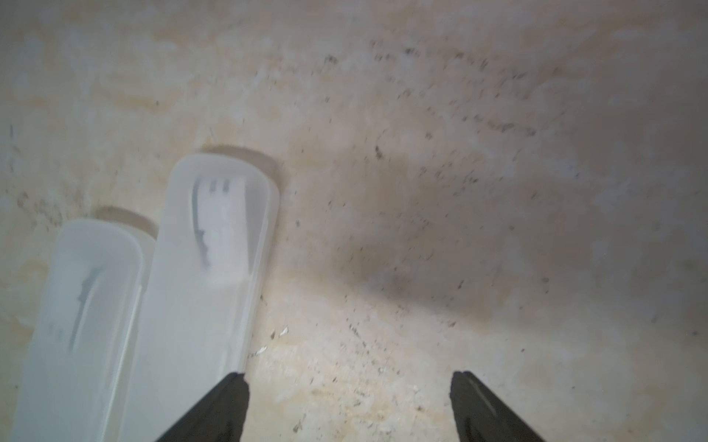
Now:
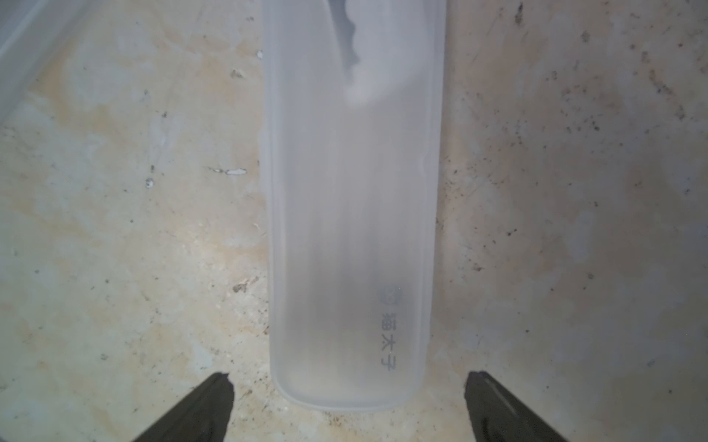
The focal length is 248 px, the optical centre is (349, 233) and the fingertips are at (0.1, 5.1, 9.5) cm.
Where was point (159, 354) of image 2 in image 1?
out of view
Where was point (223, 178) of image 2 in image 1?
[255, 359]
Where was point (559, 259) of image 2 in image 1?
[511, 282]
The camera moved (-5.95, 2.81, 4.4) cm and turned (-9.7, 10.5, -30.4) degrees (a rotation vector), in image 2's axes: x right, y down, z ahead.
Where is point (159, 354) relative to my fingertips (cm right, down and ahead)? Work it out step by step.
Match in image 1: out of view, so can't triangulate
Depth by eye ≈ 13.2 cm
Right of the camera ≈ -10.2 cm
Down from the camera ≈ 6.0 cm
From the fingertips = (right, down, depth) - fingertips = (-10.2, 6.0, 13.2) - (0.1, 5.1, 9.5) = (-10.3, 0.9, 3.7) cm
Between the fingers? no
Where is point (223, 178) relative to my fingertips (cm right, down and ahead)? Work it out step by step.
Match in image 1: (255, 359)
Lens distortion: small, but non-square pixels can throw off triangulation
Depth by eye ≈ 12.2 cm
Right of the camera ≈ -6.2 cm
Down from the camera ≈ -2.5 cm
From the fingertips = (right, down, depth) - fingertips = (-6.2, -2.5, 12.2) - (0.1, 5.1, 9.5) = (-6.3, -7.6, 2.7) cm
Between the fingers? no
